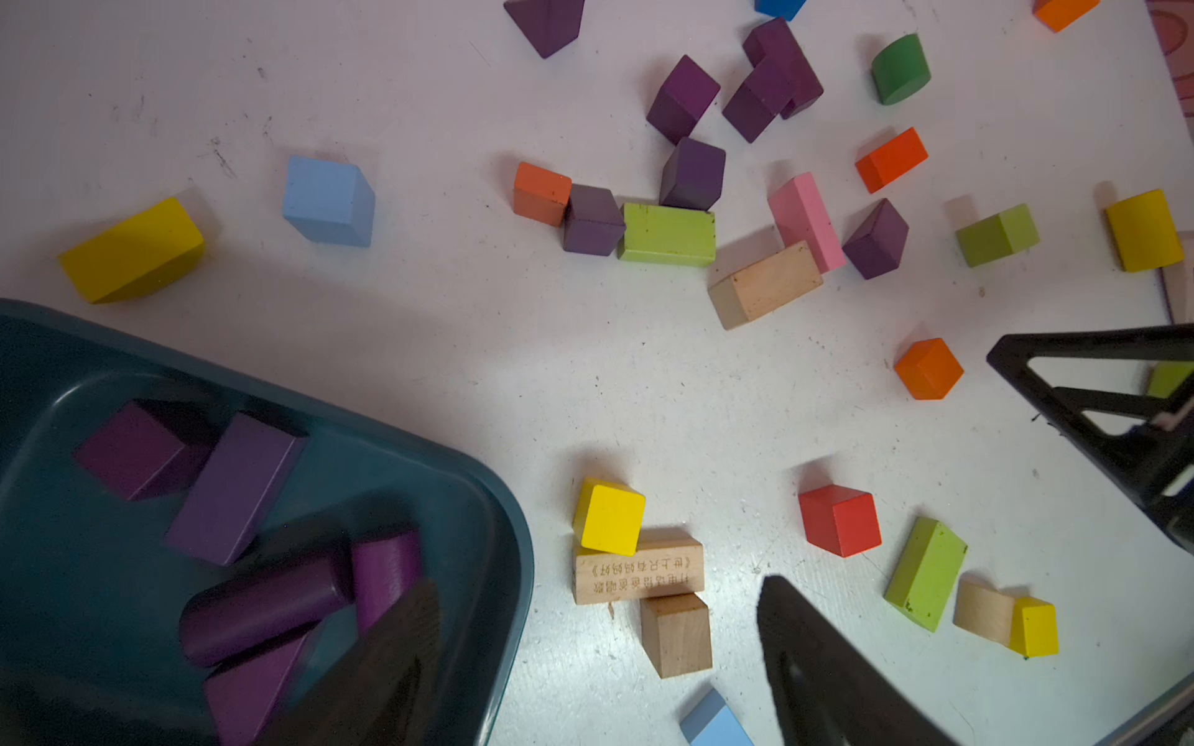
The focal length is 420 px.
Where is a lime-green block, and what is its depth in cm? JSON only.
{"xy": [669, 234], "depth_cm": 25.4}
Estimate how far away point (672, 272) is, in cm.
26.9
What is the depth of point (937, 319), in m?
0.312
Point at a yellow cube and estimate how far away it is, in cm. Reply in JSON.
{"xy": [122, 265], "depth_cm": 19.2}
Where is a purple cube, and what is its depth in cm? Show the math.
Pixel: (690, 89)
Endpoints: (661, 87), (702, 114)
Apparent size = √((702 - 661)² + (114 - 87)²) = 49 px
Physical size ≈ 2.9 cm
Distance from the camera = focal length × physical size / apparent size = 420 × 2.9 / 49 = 24.9 cm
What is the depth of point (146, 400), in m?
0.180
